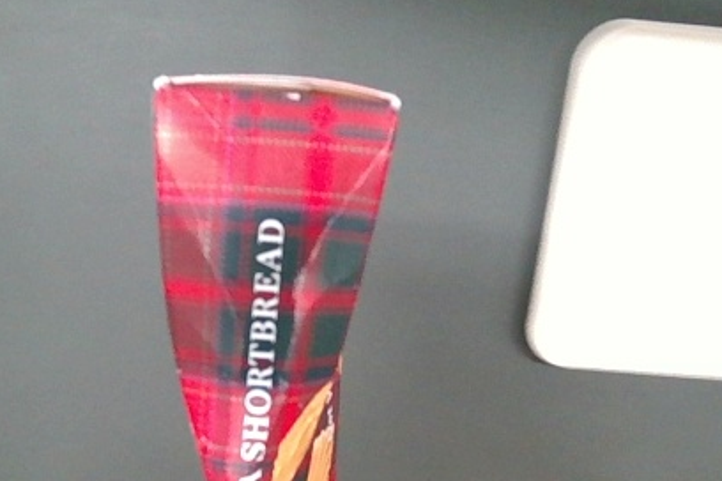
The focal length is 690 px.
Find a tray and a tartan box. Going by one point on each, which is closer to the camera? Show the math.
Tray: at (717, 206), depth ≈ 53.1 cm
Tartan box: at (268, 312), depth ≈ 11.2 cm
Comparison: 11.2 < 53.1
Closer to the camera: tartan box
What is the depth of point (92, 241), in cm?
53.8
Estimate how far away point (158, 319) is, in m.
0.560
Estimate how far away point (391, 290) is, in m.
0.553
